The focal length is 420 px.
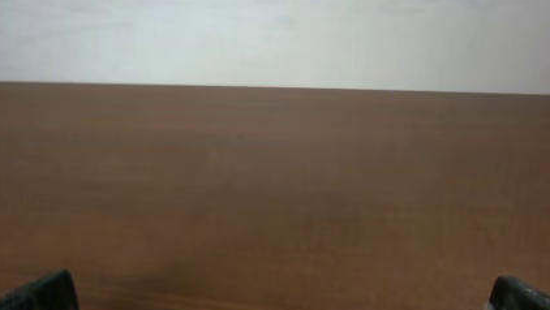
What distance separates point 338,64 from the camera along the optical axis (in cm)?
59.6

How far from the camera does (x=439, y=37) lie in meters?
0.555

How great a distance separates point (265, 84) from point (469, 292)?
416 millimetres

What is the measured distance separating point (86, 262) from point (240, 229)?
0.125 metres

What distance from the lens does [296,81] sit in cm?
61.9

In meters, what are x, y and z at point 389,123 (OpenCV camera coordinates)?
(0.142, -0.040, 0.523)

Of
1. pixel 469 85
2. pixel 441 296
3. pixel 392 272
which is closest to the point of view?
pixel 441 296

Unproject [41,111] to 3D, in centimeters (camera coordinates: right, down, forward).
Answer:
(-32.4, -6.1, 59.1)

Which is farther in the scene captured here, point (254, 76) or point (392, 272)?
point (254, 76)

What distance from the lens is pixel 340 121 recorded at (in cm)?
53.1

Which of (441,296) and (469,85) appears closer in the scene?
(441,296)

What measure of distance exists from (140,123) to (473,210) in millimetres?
403

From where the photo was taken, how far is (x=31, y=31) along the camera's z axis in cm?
64.0

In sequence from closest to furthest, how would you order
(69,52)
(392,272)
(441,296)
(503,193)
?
(441,296) < (392,272) < (503,193) < (69,52)

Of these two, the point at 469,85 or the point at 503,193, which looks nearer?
the point at 503,193

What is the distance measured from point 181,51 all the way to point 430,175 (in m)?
0.393

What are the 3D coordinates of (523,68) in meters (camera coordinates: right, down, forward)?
(0.337, -0.118, 0.559)

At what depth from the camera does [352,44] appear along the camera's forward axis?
0.578m

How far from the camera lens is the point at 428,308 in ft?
0.954

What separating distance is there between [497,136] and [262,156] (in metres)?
0.274

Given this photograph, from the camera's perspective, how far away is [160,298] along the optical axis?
0.308 meters

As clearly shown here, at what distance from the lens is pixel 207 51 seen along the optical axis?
615mm

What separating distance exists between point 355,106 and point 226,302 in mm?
345
